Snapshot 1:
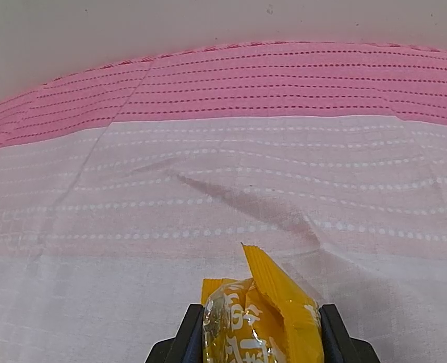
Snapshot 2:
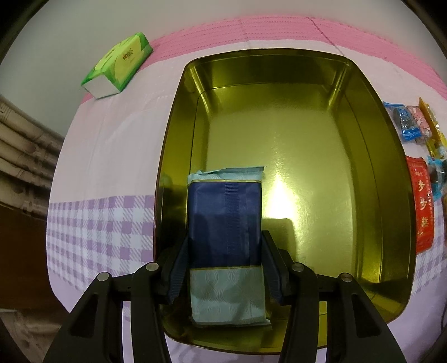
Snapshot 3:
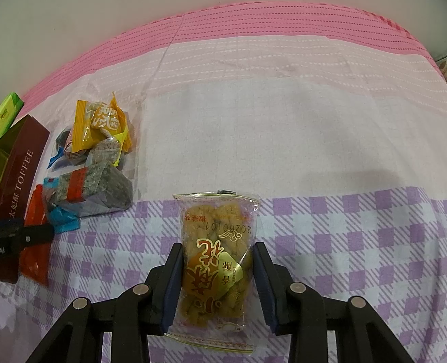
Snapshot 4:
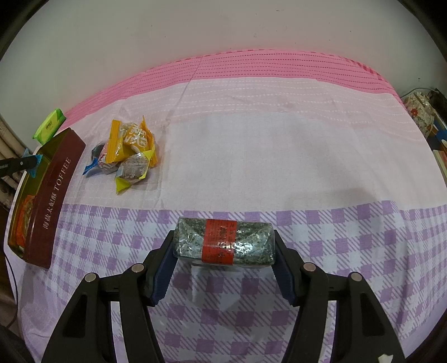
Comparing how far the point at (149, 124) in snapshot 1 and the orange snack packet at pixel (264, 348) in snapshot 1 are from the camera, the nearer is the orange snack packet at pixel (264, 348) in snapshot 1.
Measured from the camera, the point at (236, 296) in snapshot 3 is 4 in away.
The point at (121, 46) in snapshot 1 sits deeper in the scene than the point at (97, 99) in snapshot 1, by 2 in.
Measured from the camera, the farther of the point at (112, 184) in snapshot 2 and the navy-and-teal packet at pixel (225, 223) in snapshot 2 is the point at (112, 184) in snapshot 2.
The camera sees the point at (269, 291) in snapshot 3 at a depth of 3 in.
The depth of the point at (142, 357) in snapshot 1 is 4 in.
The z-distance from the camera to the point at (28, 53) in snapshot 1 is 14 in.
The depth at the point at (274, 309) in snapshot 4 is 4 in.
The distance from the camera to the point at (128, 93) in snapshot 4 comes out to 12 in.
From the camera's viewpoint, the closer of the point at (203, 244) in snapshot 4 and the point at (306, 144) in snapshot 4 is the point at (203, 244) in snapshot 4.
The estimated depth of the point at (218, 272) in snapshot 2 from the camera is 4 in.
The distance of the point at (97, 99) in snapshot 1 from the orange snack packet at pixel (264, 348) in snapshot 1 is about 12 in.
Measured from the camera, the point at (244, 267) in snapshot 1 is 5 in away.
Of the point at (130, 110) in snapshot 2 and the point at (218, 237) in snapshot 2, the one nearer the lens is the point at (218, 237) in snapshot 2.
